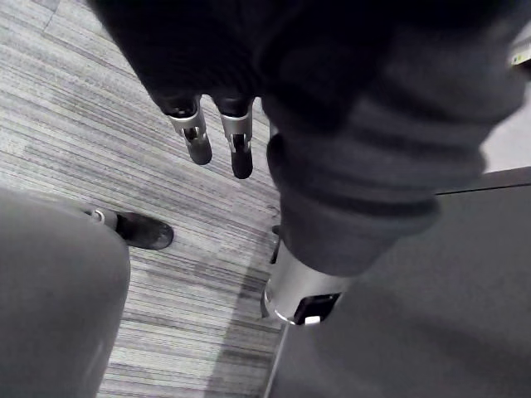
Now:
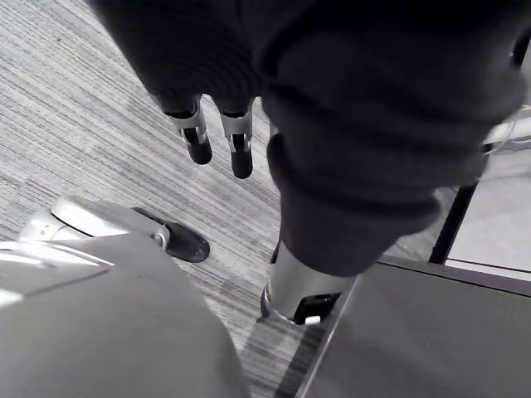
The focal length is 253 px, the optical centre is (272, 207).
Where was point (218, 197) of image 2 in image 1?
[172, 179]
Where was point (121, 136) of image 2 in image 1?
[51, 131]
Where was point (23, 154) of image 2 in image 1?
out of view
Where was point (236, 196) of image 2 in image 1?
[191, 175]
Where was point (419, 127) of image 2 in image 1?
on the gripper
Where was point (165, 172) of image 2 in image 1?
[108, 162]
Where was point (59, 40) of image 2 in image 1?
out of view
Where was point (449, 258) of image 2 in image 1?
hidden
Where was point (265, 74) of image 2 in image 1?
on the gripper
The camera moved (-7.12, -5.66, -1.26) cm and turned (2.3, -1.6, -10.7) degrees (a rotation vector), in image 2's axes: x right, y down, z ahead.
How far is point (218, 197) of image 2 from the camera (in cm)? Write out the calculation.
In image 1: (172, 179)
Lens distortion: small
With the camera's turn undone = (172, 179) rotated by (-2.3, 1.6, 10.7) degrees = (186, 172)
Shift in x = 186 - 218 = -32 px
Pixels from centre = 186 - 272 = -86 px
Depth = (focal length * move right - pixels from centre * move ahead) / shift = (253 * (-7.12) - (-86) * (-1.26)) / (-32) = (-1801.36 - 108.36) / (-32) = -1909.72 / (-32) = 59.7 cm
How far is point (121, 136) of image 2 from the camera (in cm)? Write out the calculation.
In image 1: (51, 131)
Lens distortion: small
With the camera's turn undone = (51, 131) rotated by (-2.3, 1.6, 10.7) degrees = (82, 106)
Shift in x = 82 - 121 = -39 px
Pixels from centre = 82 - 272 = -190 px
Depth = (focal length * move right - pixels from centre * move ahead) / shift = (253 * (-7.12) - (-190) * (-1.26)) / (-39) = (-1801.36 - 239.4) / (-39) = -2040.76 / (-39) = 52.3 cm
